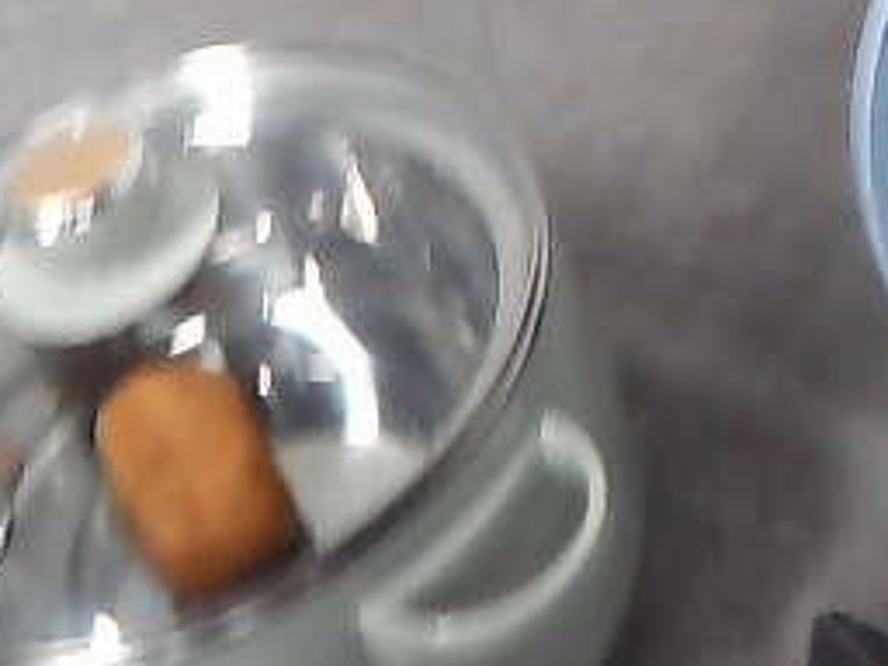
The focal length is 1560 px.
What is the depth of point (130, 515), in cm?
47.7
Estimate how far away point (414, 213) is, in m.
0.50
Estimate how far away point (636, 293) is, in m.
0.59
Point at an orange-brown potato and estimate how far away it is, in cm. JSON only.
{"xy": [189, 470], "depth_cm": 46.8}
